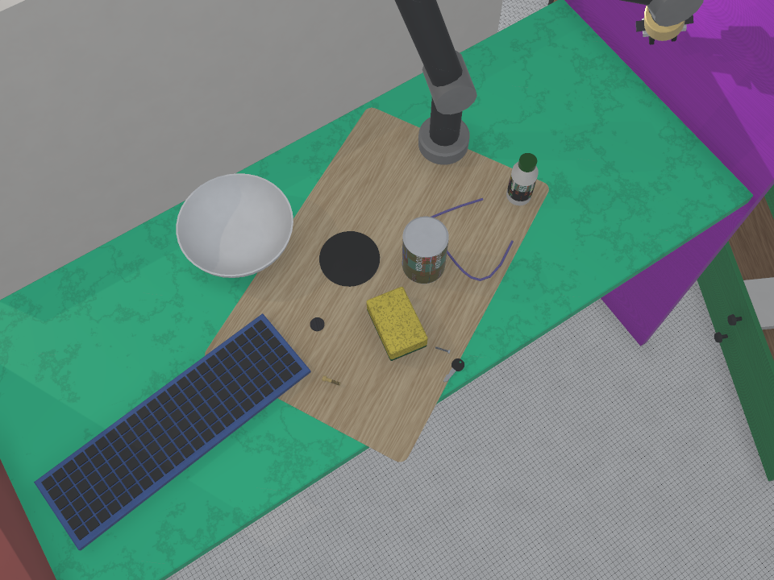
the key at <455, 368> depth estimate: 4 feet.
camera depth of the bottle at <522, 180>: 5 feet.
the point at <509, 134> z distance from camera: 5 feet.
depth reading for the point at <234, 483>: 4 feet.
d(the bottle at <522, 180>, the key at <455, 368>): 1 foot.
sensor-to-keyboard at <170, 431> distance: 4 feet.
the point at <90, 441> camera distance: 4 feet.
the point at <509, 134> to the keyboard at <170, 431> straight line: 3 feet.
